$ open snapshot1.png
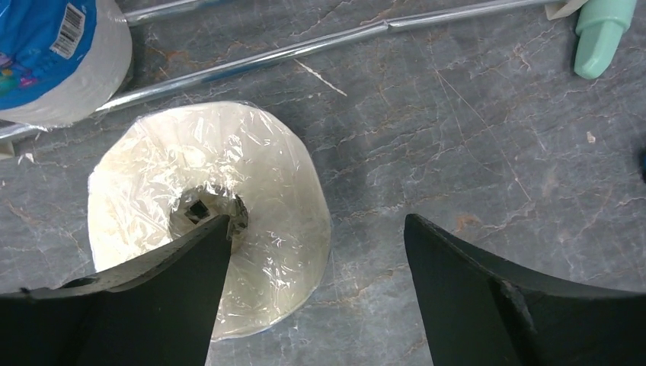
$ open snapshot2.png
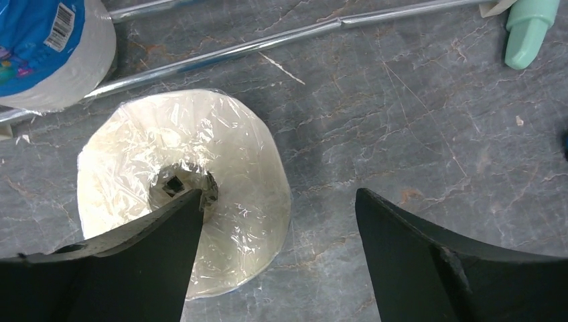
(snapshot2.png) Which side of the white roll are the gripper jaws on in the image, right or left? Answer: Right.
